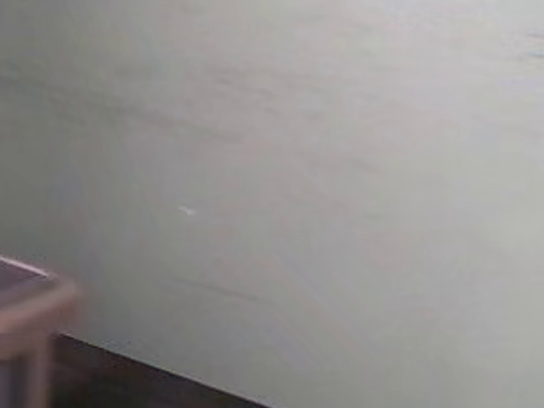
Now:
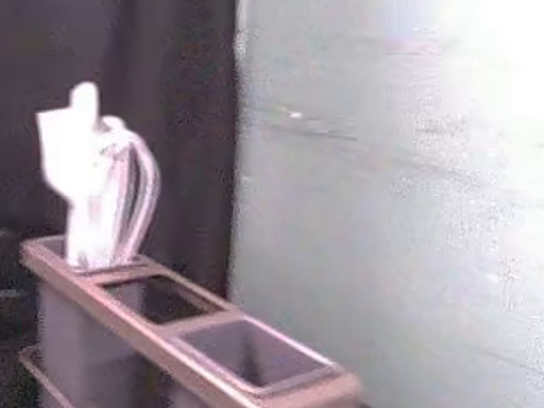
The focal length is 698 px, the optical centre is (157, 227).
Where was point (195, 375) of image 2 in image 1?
out of view
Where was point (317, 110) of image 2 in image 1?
[8, 57]
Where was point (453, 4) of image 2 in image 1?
out of view
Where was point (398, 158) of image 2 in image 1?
[93, 101]
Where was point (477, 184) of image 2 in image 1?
[168, 123]
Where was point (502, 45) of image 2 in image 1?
out of view
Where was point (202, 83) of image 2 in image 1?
out of view
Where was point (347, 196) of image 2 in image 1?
[46, 145]
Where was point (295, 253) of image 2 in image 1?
out of view
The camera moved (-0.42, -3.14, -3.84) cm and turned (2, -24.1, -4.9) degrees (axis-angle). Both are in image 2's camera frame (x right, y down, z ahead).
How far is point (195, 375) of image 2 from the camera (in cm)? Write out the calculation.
Match in image 1: out of view, so can't triangulate
Depth by eye ≈ 30.4 cm
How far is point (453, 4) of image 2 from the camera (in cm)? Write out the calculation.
Match in image 1: out of view, so can't triangulate
Depth by eye ≈ 79.5 cm
